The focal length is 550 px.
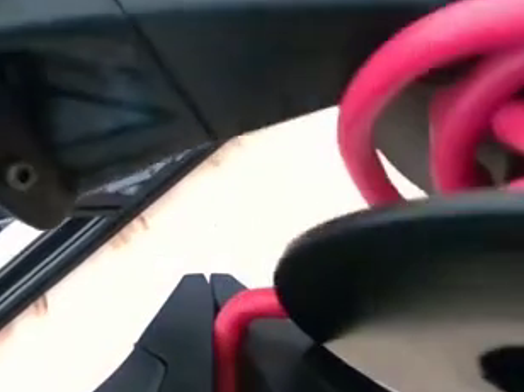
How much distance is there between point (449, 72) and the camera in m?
0.066

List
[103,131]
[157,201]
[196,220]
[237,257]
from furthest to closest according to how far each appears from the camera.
[157,201] → [196,220] → [237,257] → [103,131]

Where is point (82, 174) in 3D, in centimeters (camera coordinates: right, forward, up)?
(-3.3, 9.8, 0.4)

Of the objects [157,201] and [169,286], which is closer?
[169,286]

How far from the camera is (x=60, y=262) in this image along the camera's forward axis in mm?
554

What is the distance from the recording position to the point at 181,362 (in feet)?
0.225

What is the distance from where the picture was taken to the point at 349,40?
0.064 metres

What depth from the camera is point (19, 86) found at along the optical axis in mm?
84

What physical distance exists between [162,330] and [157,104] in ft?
0.108

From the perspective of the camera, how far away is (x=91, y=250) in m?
0.563

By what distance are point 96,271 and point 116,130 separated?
1.601ft

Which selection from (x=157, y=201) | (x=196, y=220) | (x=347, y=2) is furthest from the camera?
(x=157, y=201)

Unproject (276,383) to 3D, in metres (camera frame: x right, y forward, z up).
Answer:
(0.001, 0.067, -0.022)

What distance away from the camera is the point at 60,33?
2.67 inches

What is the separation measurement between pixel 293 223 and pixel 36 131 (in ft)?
1.256

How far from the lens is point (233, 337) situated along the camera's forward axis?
0.081m

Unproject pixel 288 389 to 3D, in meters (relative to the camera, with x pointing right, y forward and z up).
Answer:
(0.003, 0.066, -0.023)

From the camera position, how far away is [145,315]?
469 mm

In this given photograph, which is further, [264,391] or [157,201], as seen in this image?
[157,201]

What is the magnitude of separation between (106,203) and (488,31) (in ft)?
1.753

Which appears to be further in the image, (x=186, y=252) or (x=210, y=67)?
(x=186, y=252)
